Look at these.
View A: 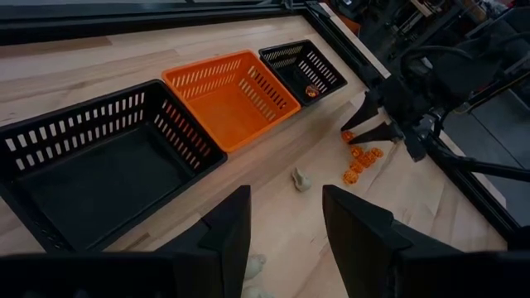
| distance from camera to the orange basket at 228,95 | 394 millimetres |
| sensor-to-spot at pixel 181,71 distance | 302 millimetres |
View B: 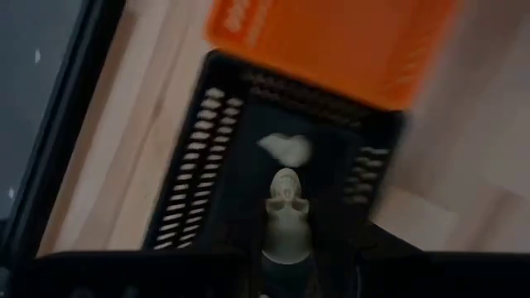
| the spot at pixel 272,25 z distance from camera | 191 millimetres |
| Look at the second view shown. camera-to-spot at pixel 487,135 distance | 163 millimetres |
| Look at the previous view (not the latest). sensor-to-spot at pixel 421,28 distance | 2900 millimetres |
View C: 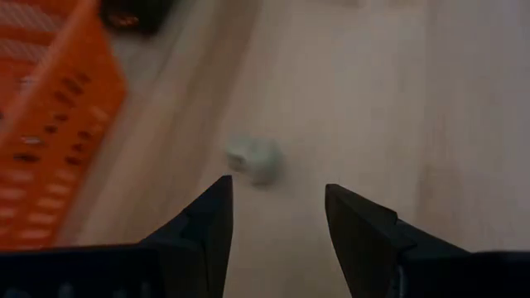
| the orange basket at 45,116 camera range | 107 millimetres |
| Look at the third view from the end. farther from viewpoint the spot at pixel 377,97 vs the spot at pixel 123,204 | the spot at pixel 377,97 |
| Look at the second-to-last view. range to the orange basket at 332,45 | 183 millimetres |
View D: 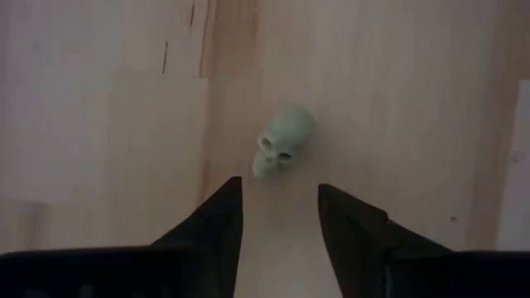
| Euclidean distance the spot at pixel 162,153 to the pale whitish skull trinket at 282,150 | 54 millimetres |
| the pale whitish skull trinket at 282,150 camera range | 120 millimetres |
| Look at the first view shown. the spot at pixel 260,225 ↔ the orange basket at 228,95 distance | 193 millimetres |
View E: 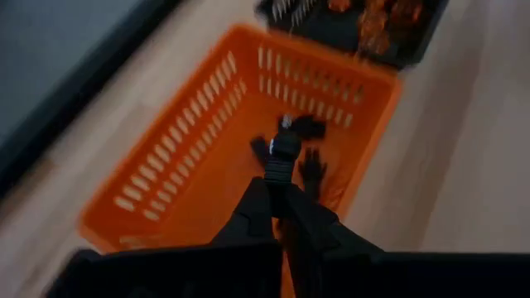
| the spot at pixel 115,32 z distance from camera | 247 millimetres |
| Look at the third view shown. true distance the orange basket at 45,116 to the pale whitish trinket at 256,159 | 92 millimetres |
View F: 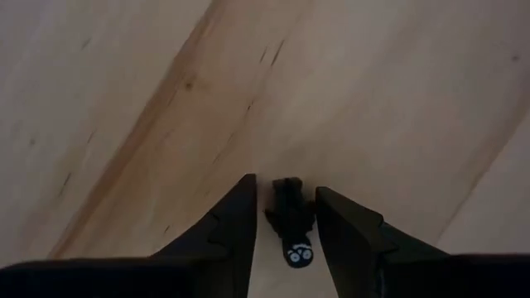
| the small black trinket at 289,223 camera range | 107 millimetres |
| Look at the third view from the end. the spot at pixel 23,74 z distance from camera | 122 millimetres |
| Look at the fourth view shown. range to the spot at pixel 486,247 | 123 millimetres |
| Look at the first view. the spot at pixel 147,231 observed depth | 251 millimetres |
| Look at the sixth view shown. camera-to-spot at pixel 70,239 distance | 103 millimetres |
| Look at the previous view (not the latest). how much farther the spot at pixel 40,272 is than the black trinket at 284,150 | 71 millimetres |
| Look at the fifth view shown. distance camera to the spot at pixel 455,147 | 185 millimetres |
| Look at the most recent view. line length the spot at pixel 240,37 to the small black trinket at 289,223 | 75 millimetres |
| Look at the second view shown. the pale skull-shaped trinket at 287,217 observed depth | 103 millimetres |
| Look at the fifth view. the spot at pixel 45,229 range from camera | 195 millimetres |
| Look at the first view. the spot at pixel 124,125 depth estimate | 281 millimetres |
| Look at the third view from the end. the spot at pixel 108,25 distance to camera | 121 millimetres |
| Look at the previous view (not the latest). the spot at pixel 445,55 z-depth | 218 millimetres |
